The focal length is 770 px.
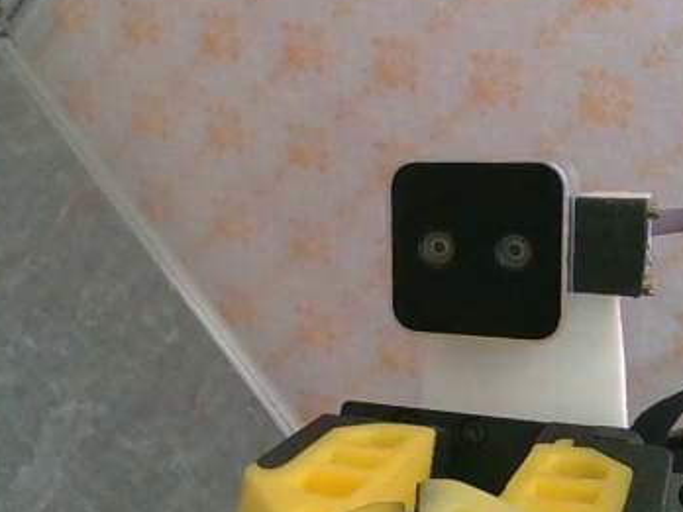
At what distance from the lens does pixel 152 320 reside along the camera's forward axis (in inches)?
28.04

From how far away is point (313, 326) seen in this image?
81.0 centimetres

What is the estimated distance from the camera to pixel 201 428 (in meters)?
0.680

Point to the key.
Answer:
[415,509]

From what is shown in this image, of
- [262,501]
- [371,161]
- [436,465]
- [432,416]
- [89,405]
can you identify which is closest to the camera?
[262,501]

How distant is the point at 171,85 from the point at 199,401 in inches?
12.90

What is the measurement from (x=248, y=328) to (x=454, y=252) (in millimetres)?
684

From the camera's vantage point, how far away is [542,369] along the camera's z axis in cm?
18.2

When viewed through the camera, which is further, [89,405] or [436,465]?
[89,405]

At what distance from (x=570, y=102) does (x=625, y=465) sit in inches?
21.41

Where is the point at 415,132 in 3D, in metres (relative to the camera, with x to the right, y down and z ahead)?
(0.068, -0.113, 0.704)

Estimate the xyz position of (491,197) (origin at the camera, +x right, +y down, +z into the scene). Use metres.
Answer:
(0.035, -0.014, 0.176)

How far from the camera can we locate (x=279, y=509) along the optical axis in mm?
118

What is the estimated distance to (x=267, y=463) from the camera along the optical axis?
13.7cm

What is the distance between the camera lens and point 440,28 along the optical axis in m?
0.668

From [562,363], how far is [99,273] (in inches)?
23.04

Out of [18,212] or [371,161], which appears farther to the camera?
[371,161]

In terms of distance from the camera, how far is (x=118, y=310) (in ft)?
2.274
